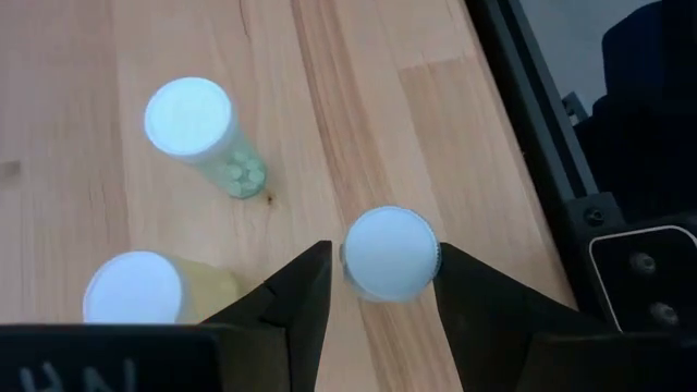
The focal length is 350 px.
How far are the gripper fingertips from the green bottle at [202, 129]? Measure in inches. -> 2.7 inches.
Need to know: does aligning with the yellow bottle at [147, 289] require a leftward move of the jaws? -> Yes.
